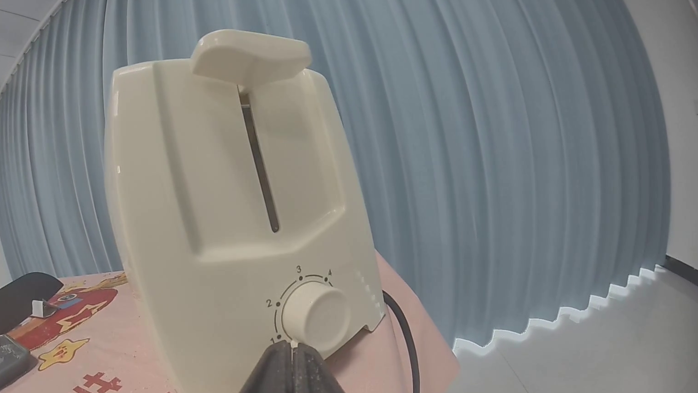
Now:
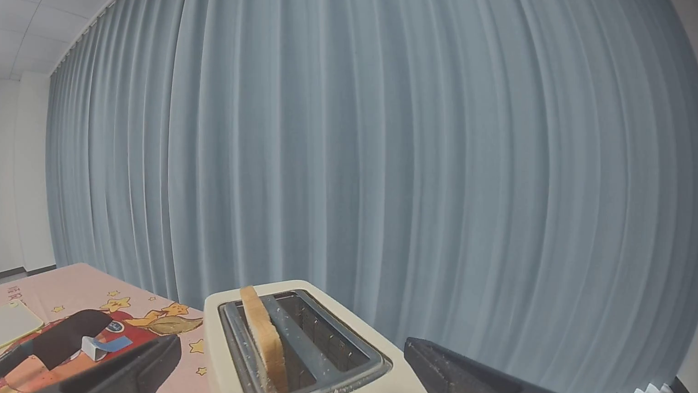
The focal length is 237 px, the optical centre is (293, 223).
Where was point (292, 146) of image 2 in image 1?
hidden
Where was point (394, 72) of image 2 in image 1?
[302, 31]
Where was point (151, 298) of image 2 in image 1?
[106, 274]
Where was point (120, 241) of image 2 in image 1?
[81, 267]
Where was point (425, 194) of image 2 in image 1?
[354, 130]
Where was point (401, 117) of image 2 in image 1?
[315, 67]
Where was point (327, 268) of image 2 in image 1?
hidden
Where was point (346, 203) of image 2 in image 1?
hidden
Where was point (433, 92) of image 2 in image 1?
[340, 40]
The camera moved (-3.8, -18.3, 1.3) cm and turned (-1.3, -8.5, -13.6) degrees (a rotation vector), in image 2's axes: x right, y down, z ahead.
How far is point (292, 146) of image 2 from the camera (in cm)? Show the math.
In image 1: hidden, so can't triangulate
Depth ≈ 88.5 cm
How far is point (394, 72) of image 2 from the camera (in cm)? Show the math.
In image 1: (302, 31)
Lens distortion: too large to triangulate
Depth ≈ 69.5 cm
